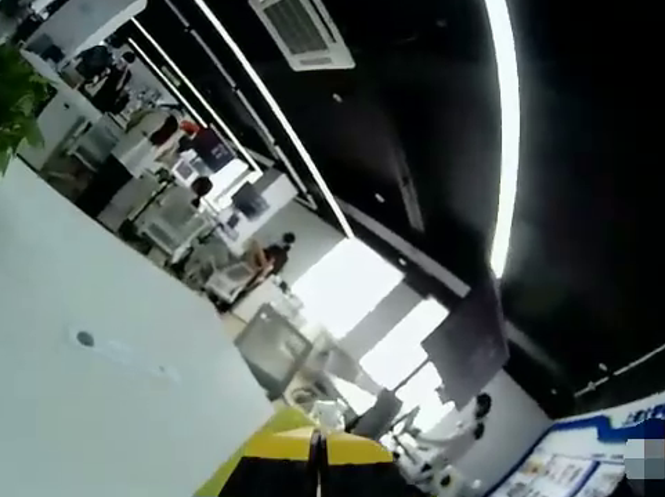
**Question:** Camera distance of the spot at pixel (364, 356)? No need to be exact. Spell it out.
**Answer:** Four hundred seventy-two centimetres.

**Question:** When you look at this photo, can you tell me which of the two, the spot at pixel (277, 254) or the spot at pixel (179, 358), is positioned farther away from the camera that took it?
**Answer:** The spot at pixel (277, 254).

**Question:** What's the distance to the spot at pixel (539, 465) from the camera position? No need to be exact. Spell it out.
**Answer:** One hundred ninety-eight centimetres.

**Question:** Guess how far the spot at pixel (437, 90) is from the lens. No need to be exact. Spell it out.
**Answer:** Two hundred four centimetres.

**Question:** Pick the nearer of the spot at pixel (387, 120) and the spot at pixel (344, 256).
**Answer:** The spot at pixel (387, 120).

